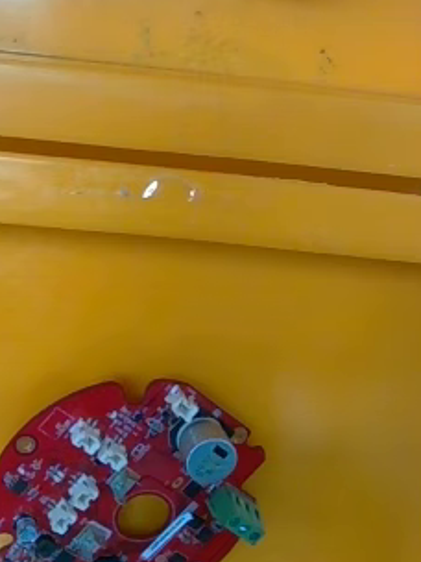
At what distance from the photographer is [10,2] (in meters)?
0.204

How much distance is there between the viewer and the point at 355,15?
222 millimetres

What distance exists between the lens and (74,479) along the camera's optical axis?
0.225 meters

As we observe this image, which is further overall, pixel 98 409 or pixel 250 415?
pixel 250 415

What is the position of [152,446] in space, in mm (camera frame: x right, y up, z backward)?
(-19, -53, -230)

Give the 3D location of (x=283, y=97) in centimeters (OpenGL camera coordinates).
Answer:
(1.5, 3.8, -15.9)

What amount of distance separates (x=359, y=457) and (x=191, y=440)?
69 mm

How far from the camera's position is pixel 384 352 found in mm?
247

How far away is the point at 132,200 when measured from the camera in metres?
0.158

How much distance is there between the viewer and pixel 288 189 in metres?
0.163

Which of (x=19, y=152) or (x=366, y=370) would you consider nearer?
(x=19, y=152)

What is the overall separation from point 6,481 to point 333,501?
0.116 meters

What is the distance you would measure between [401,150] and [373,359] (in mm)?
99

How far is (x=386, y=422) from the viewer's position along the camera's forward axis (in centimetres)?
25.4

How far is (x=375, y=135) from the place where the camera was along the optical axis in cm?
16.4

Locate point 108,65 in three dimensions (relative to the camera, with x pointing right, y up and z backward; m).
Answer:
(-0.030, 0.061, -0.212)

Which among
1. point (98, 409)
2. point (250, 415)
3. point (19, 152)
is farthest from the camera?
point (250, 415)

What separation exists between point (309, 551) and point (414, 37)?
0.174 m

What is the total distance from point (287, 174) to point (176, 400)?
0.088 meters

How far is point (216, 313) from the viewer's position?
234 millimetres

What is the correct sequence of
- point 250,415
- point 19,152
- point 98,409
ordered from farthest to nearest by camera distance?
point 250,415 → point 98,409 → point 19,152

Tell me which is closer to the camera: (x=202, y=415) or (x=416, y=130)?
(x=416, y=130)
